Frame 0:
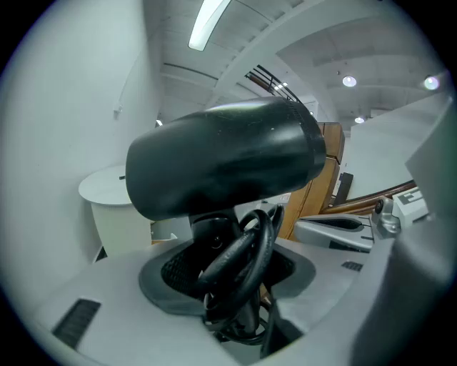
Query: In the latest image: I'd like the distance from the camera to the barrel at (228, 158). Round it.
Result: 0.07m
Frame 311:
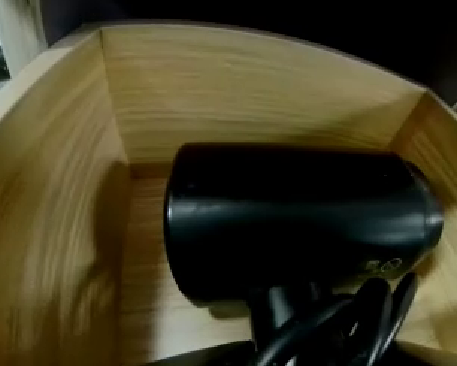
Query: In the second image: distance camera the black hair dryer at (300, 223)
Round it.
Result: 0.08m
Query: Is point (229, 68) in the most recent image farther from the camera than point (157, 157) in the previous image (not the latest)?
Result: Yes
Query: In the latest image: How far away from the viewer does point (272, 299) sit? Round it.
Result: 0.08m
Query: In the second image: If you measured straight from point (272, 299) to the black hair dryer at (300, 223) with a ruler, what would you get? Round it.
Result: 0.03m
